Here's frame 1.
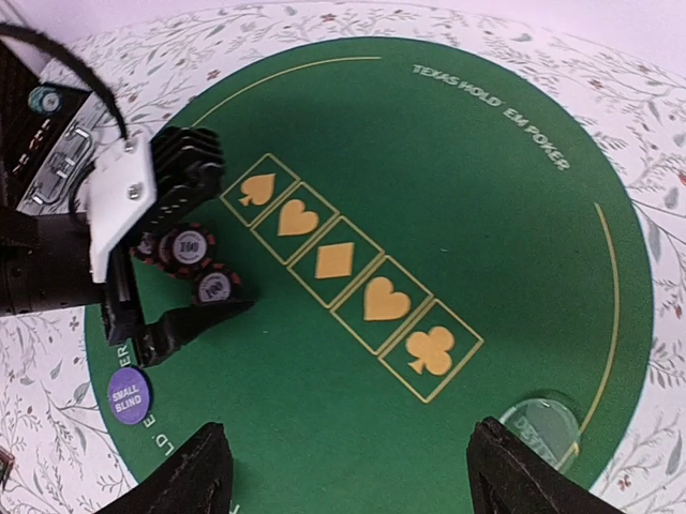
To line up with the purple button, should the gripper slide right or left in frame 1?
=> Left.
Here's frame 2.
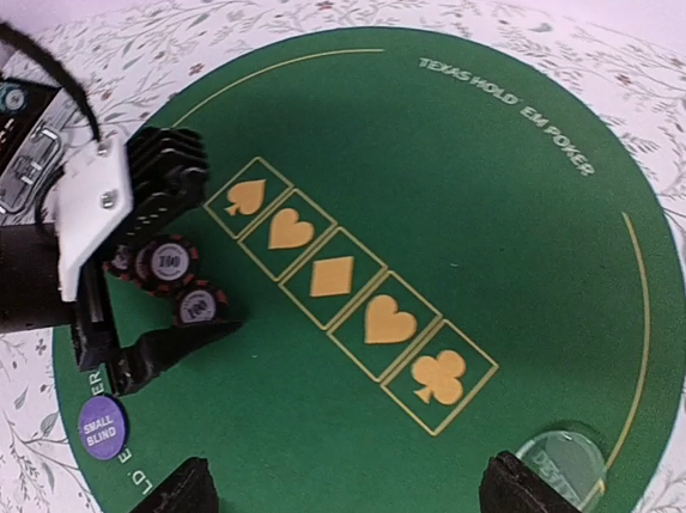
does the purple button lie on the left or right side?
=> Left.
